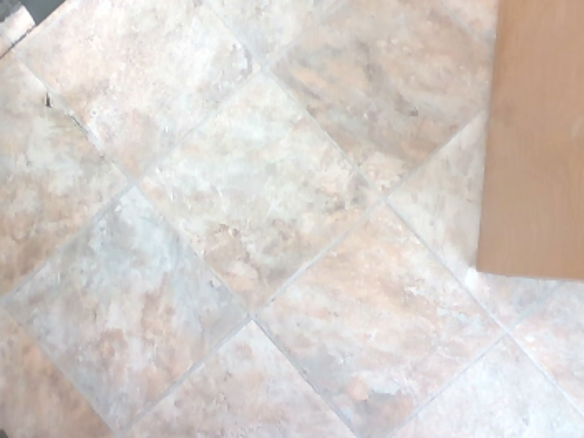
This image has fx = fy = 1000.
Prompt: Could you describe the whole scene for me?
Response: The view is mostly stone-look tiles in soft beige, pink and grey, with pale lines between them running diagonally. A smooth, plain brown surface with a straight edge and a corner covers part of the right side. There are small dark areas at the top left and bottom left corners.

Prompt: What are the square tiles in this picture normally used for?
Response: They're normally used to cover a floor with a hard surface that's easy to clean.

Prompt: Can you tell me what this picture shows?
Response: It shows a floor of mottled beige, pink and grey tiles seen from above, with a flat brown wood-look panel at the right edge.

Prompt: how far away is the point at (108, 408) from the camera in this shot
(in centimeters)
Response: The camera sees the point at (108, 408) at a depth of 112 centimeters.

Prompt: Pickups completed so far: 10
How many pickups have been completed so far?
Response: 10 pickups

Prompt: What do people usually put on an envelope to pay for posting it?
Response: A postage stamp

